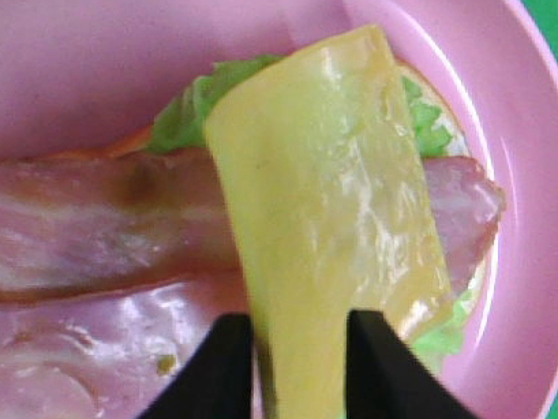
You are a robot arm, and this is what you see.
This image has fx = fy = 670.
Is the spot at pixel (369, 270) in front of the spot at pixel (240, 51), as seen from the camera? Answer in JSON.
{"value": true}

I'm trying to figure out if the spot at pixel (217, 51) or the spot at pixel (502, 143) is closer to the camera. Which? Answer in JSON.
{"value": "spot at pixel (217, 51)"}

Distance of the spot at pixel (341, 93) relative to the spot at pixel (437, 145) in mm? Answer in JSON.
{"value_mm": 48}

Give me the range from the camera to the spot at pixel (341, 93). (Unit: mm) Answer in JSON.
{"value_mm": 141}

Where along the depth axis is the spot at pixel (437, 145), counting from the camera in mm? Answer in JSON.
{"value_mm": 179}

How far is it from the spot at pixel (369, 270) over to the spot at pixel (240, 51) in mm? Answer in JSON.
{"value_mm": 69}

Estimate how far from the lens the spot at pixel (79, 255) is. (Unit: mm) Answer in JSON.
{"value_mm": 147}

